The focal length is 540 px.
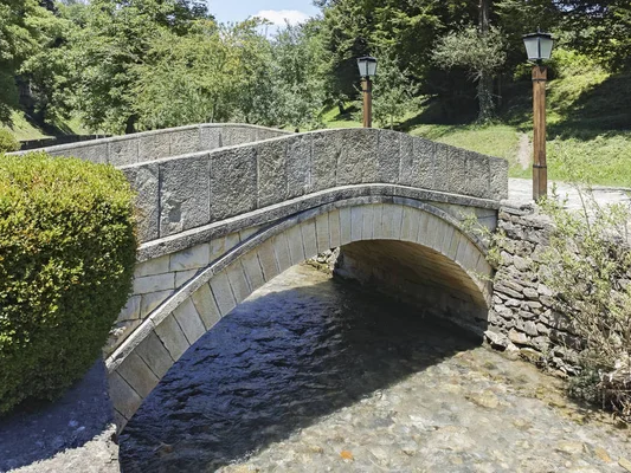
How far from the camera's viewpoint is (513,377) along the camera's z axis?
781 centimetres

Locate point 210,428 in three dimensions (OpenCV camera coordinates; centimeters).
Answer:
(-127, 231, 652)

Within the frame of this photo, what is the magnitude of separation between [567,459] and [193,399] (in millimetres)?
4576

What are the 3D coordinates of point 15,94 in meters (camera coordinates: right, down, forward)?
(-13.55, -6.45, 24.34)

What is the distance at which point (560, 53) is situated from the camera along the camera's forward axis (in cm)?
2413

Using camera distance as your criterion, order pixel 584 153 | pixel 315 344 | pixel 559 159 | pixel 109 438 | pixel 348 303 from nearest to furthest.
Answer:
pixel 109 438 < pixel 559 159 < pixel 315 344 < pixel 348 303 < pixel 584 153

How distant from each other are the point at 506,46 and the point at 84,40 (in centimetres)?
1646

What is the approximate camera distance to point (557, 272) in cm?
723

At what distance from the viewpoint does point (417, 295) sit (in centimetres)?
1075

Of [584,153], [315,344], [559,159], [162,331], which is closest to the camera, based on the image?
[162,331]

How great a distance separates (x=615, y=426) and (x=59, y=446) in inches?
243

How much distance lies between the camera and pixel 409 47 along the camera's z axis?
23144mm

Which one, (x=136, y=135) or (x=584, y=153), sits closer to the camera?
(x=136, y=135)

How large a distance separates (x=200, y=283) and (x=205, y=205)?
76 cm

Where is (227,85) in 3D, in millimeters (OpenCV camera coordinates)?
(-2488, -4283, 15408)

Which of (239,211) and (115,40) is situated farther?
(115,40)

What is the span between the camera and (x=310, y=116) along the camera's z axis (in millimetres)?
16876

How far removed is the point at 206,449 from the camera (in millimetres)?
6067

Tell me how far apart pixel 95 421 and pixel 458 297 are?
7295mm

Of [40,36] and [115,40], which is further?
[40,36]

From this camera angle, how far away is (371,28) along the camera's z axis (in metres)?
26.9

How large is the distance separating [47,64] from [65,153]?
3139 cm

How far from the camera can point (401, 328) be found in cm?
987
